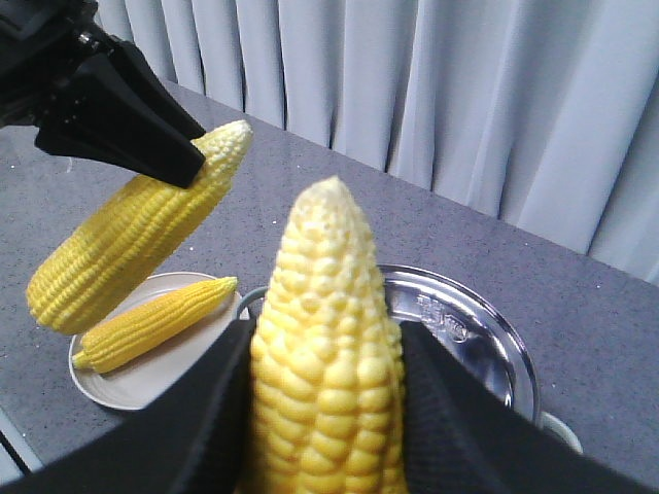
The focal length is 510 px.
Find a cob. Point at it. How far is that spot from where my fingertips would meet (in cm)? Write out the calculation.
Where the fingertips would meet: at (330, 356), depth ≈ 12.0 cm
Cob: at (125, 241), depth ≈ 29.1 cm
Ahead = object depth − fingertip depth = 29.1 − 12.0 = 17.1 cm
Right of the fingertips ≈ -11.7 cm
Down from the fingertips ≈ -2.3 cm
Straight-line distance = √(ahead² + right² + down²) = √(17.1² + (-11.7)² + (-2.3)²) = 20.8 cm
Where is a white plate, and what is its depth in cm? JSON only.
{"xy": [131, 386], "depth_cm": 52.1}
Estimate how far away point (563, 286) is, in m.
0.661
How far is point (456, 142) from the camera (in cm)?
81.2
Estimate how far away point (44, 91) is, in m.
0.243
